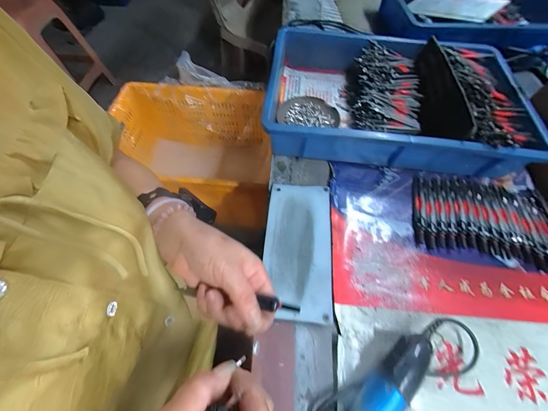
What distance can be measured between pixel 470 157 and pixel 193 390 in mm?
456

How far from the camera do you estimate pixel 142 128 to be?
0.882 metres

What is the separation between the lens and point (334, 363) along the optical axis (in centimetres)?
28.0

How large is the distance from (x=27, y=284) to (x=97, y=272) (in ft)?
0.138

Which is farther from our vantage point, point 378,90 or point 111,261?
point 378,90

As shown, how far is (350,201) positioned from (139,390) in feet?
1.141

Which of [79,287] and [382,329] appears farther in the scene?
[382,329]

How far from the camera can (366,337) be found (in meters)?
0.293

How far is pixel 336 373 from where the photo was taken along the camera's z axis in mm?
274

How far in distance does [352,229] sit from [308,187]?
0.308 feet

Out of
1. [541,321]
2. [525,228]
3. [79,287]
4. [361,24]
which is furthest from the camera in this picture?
[361,24]

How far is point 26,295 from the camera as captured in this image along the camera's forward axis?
6.11 inches

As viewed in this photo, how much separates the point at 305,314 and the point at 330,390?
0.267ft

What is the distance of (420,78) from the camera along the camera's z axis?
0.456 m

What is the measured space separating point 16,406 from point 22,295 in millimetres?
61

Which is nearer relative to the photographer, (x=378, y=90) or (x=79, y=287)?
(x=79, y=287)

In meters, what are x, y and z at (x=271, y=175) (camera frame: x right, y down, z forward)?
(-0.005, -0.050, 0.404)

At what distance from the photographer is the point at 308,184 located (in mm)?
395

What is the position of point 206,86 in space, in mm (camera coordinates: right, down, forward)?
(-197, -350, 704)

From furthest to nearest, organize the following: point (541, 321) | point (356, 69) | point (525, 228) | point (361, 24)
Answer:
point (361, 24) → point (356, 69) → point (525, 228) → point (541, 321)

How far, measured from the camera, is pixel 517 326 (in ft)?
1.009

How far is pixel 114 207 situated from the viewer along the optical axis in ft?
0.674

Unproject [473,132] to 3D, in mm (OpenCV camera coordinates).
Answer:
(280, -103, 335)
